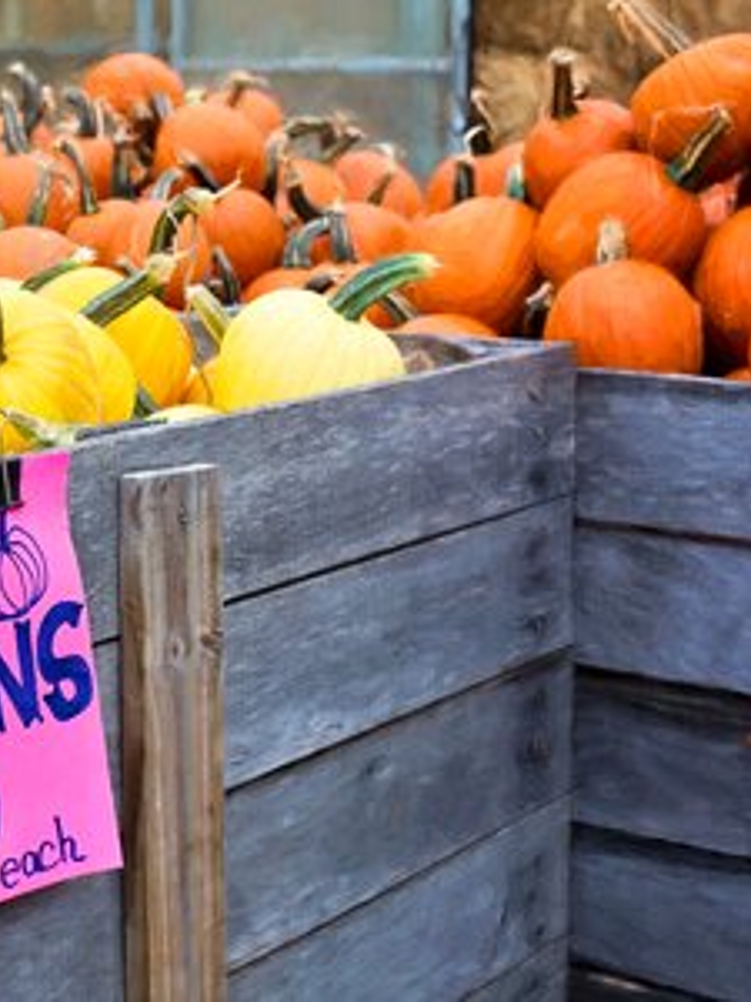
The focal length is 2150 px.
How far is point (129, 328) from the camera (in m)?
2.660
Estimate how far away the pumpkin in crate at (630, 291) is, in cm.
276.2
